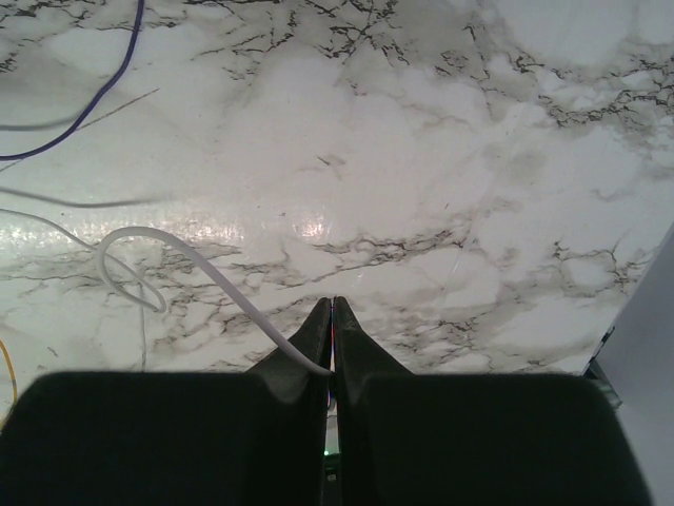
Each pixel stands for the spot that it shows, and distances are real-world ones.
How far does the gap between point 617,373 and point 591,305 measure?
184 mm

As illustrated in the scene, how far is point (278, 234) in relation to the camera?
0.221m

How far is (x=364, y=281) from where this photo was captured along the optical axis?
0.253 m

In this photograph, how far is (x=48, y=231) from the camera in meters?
0.191

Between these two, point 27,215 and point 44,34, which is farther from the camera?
point 27,215

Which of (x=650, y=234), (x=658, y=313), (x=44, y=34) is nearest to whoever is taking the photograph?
(x=44, y=34)

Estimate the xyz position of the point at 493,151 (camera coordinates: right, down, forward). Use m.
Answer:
(0.083, -0.056, 0.222)

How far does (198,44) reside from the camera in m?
0.163

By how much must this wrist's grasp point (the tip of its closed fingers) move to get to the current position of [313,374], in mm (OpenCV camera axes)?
(1, 5, -70)

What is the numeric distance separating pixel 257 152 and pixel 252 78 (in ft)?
0.107

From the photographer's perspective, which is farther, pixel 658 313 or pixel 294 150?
pixel 658 313

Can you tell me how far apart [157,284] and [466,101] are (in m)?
0.185

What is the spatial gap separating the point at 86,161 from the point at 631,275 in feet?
1.187

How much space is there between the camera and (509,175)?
23.3cm

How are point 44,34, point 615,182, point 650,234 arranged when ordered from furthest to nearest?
point 650,234 → point 615,182 → point 44,34

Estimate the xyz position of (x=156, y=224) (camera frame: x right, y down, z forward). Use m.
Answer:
(-0.089, -0.015, 0.201)

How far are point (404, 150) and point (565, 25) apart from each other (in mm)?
93

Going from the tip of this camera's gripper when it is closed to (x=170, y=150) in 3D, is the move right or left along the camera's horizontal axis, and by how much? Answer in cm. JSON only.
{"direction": "left", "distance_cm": 7.0}

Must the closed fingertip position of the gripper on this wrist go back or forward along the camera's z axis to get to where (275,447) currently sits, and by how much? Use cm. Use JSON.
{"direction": "back", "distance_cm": 10.8}

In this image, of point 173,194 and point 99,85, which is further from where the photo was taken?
point 173,194

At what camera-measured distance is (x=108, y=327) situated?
0.752ft

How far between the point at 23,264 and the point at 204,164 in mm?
101

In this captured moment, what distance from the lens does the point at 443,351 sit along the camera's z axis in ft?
1.017

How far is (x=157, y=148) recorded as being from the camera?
182mm

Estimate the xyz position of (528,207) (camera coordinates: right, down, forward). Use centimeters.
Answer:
(11.5, -2.9, 25.0)

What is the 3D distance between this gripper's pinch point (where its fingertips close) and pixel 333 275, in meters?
0.096

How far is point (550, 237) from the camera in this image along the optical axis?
269mm
